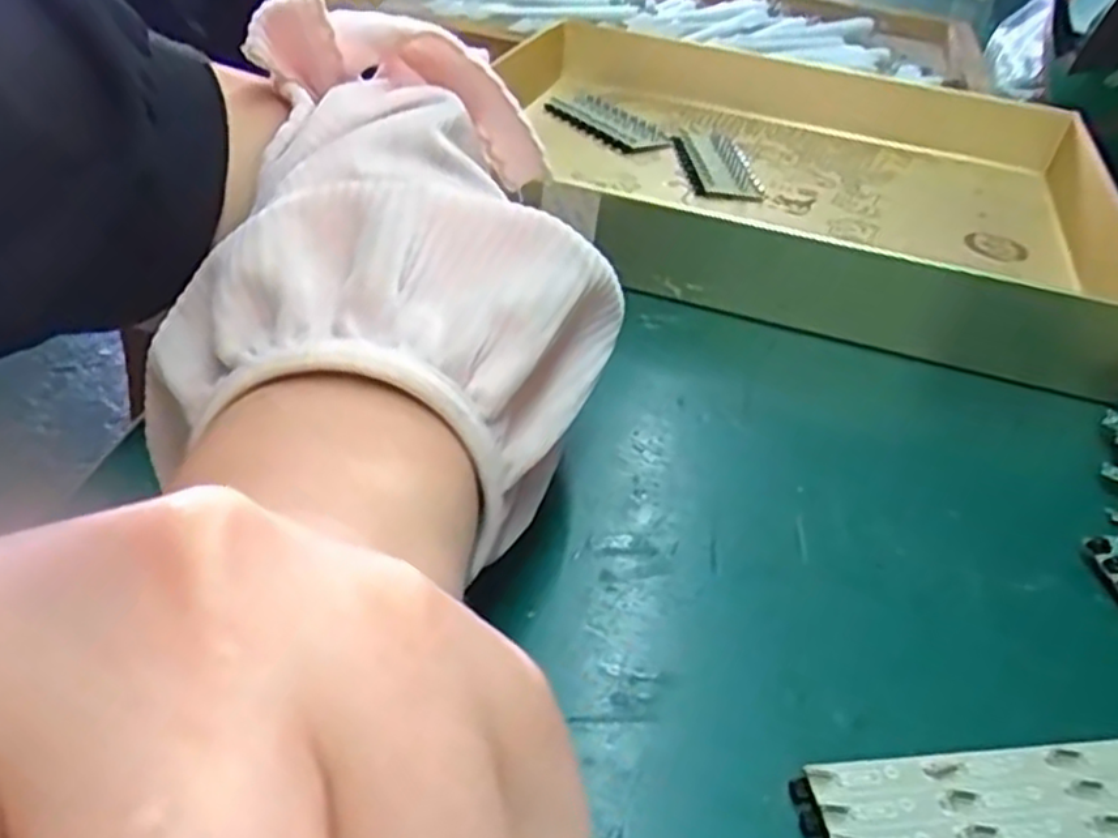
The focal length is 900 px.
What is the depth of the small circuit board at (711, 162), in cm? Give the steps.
Edge pixels: (672, 136), (762, 200)
Actual size ≈ 6.2 cm
Size in the image = √((762 − 672)² + (200 − 136)²) = 110 px
Distance from the camera = focal length × actual size ÷ size in the image = 900 × 6.2 ÷ 110 = 50.7 cm
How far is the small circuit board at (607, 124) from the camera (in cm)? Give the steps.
Edge pixels: (552, 96), (661, 149)
Actual size ≈ 7.2 cm
Size in the image = √((661 − 552)² + (149 − 96)²) = 121 px
Distance from the camera = focal length × actual size ÷ size in the image = 900 × 7.2 ÷ 121 = 53.6 cm
